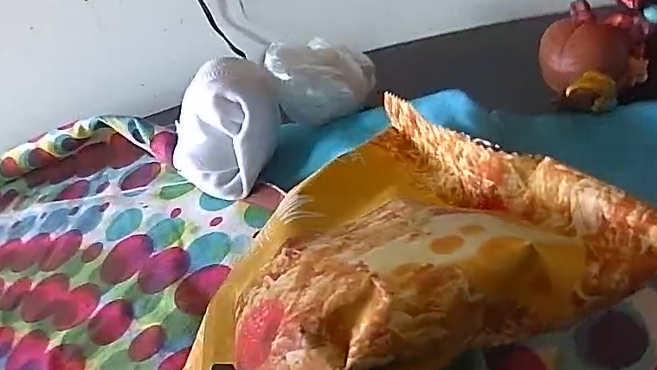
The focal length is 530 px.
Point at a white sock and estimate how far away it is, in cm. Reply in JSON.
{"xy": [228, 113], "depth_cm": 22.4}
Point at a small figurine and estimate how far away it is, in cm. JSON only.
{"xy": [589, 59], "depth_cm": 18.3}
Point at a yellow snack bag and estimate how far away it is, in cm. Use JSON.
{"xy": [431, 243], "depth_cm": 8.8}
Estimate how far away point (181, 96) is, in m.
0.377
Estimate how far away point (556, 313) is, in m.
0.081
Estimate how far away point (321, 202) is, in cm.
13.8
